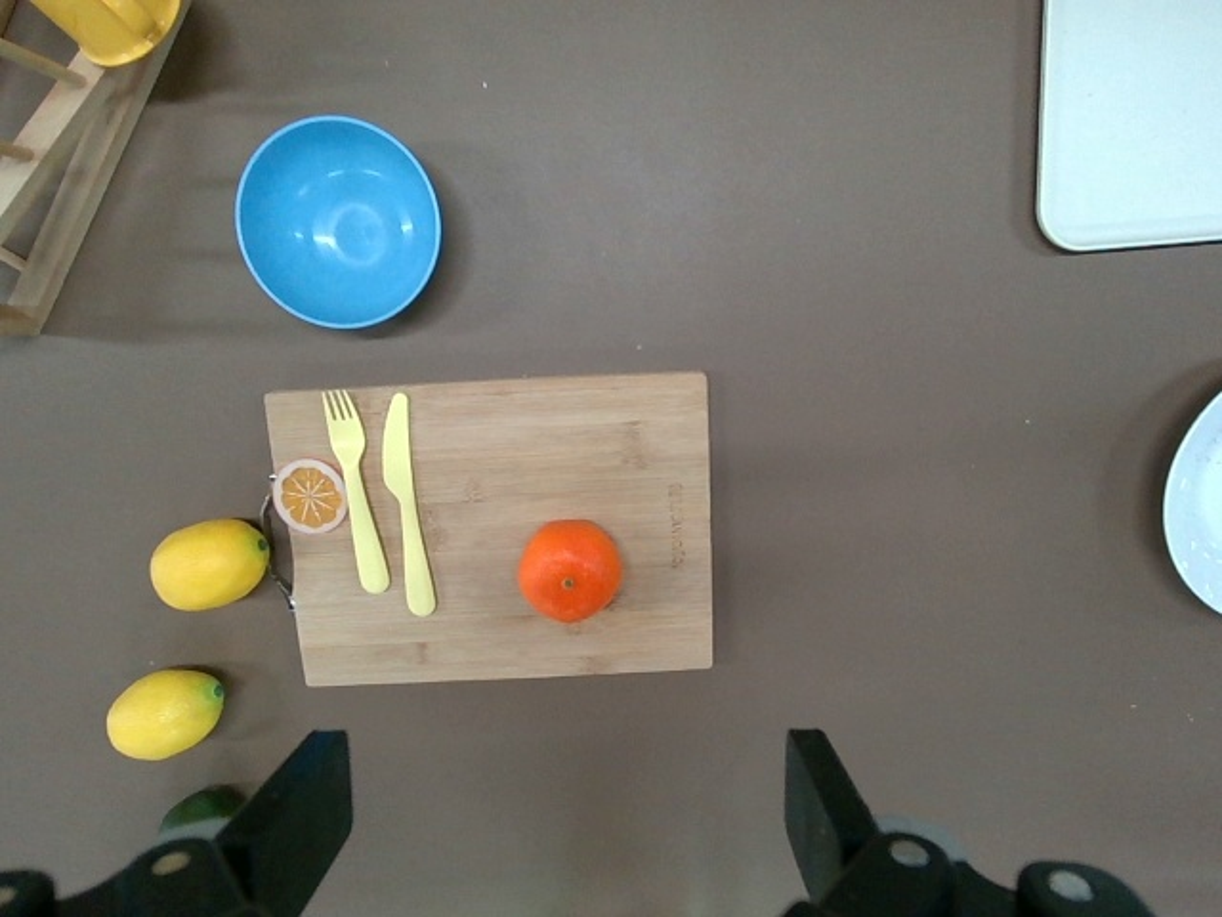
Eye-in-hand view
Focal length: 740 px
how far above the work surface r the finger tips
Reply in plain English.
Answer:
To bring its tips level with the work surface, the hand must descend 41.2 cm.
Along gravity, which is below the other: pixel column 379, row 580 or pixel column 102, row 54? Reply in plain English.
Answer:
The one that's lower is pixel column 379, row 580.
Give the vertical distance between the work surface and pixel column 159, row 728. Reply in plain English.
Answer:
Pixel column 159, row 728 is 5.5 cm above the work surface.
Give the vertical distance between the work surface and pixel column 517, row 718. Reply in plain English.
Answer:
Pixel column 517, row 718 is 0.0 cm above the work surface.
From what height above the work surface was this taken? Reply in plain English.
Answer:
The lens's height over the work surface is 56.1 cm.
